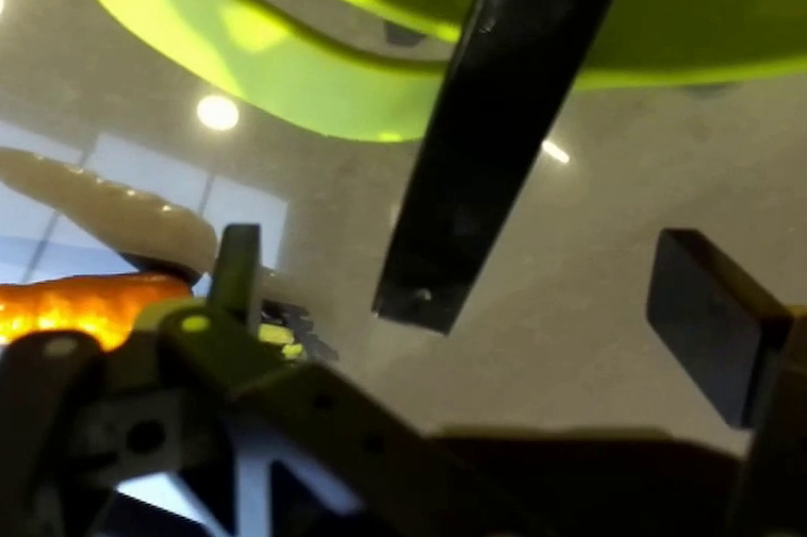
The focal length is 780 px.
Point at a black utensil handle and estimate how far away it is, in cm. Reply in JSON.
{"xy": [520, 82], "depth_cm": 11.6}
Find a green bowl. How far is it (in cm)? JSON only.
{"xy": [372, 105], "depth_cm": 16.2}
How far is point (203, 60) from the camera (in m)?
0.158
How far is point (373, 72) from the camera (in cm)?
15.5
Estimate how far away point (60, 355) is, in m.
0.106
